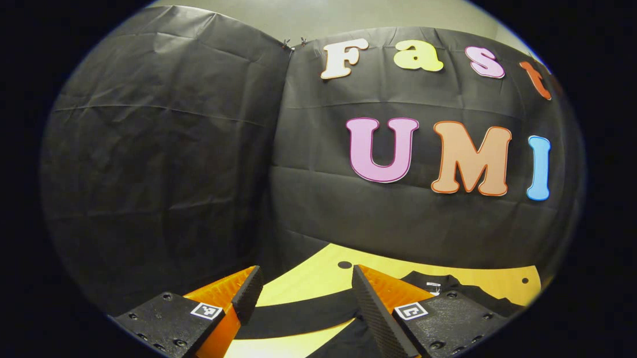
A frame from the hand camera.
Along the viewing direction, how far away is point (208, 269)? 57.7 centimeters
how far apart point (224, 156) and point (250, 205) 30.3 centimeters
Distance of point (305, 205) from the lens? 88.6 centimeters
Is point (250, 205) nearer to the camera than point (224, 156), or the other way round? point (224, 156)
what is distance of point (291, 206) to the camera 92.3 centimeters
